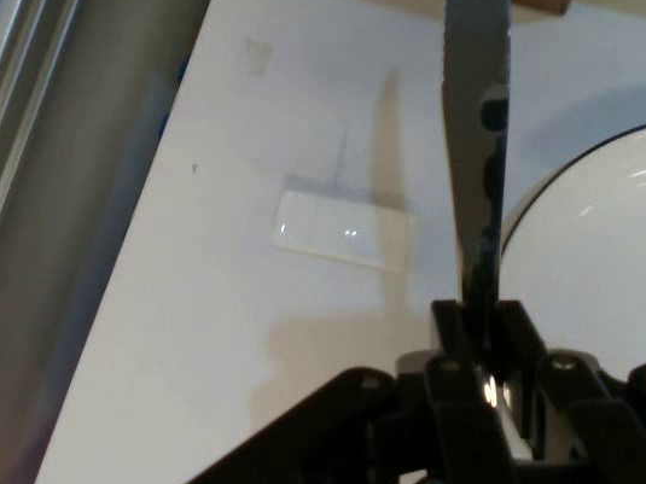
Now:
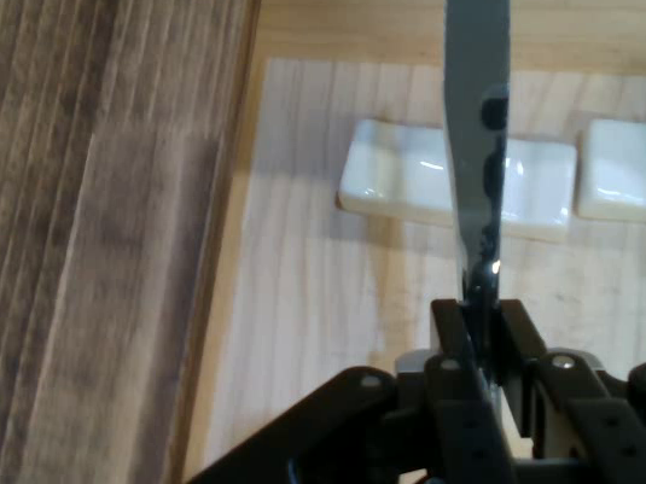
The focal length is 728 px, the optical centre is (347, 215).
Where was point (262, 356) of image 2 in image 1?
out of view
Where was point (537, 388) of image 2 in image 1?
on the gripper
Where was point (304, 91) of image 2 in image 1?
out of view
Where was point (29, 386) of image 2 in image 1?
out of view
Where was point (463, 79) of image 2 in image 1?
moved
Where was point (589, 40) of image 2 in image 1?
out of view
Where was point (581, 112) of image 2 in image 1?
out of view
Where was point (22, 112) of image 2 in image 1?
out of view
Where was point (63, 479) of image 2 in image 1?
out of view
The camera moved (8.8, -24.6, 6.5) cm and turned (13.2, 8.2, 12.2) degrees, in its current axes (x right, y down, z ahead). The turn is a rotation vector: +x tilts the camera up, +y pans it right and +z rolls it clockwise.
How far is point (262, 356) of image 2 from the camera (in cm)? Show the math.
In image 1: out of view, so can't triangulate
Estimated depth ≈ 34.7 cm
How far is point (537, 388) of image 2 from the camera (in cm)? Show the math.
In image 1: it moves with the camera, so can't triangulate
Estimated depth ≈ 13.6 cm
